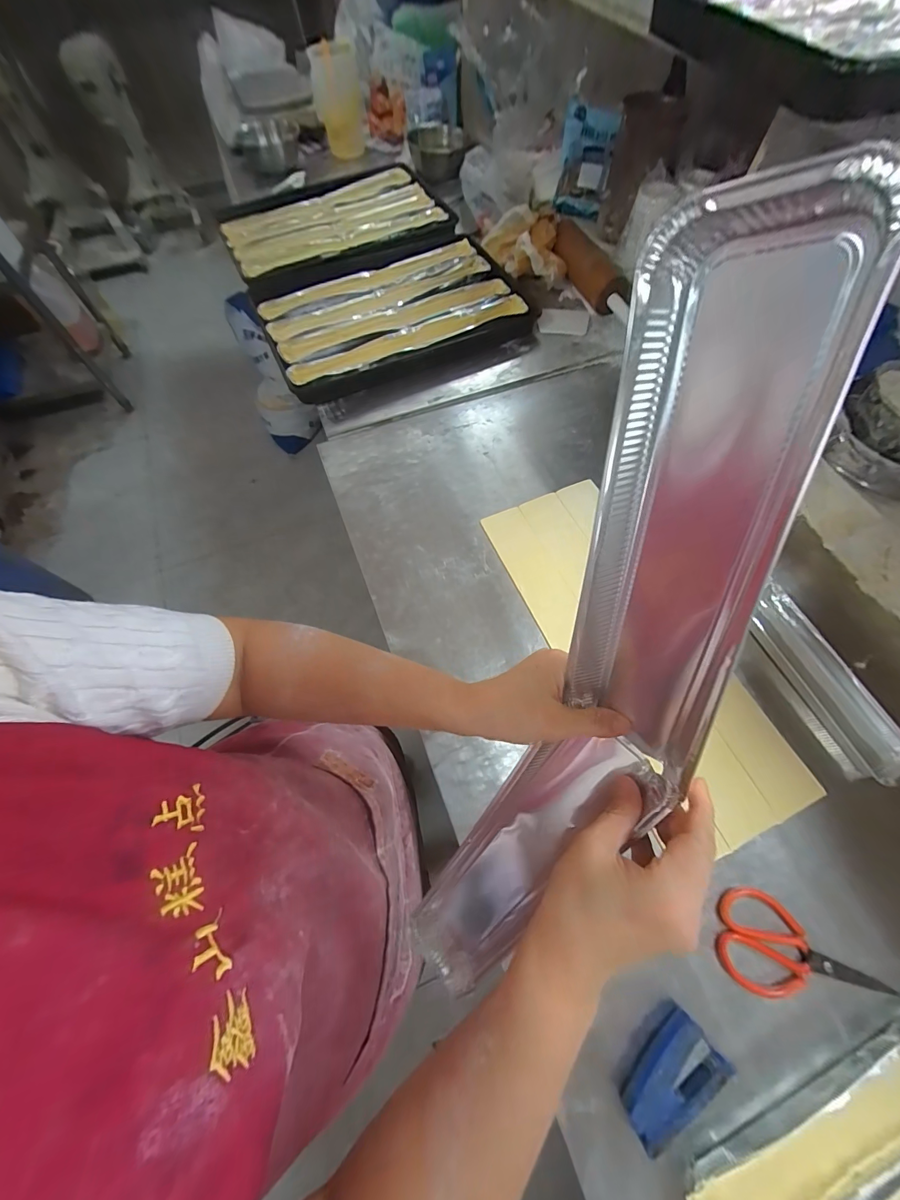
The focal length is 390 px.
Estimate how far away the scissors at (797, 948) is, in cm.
46.0
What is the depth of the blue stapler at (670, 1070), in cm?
41.1
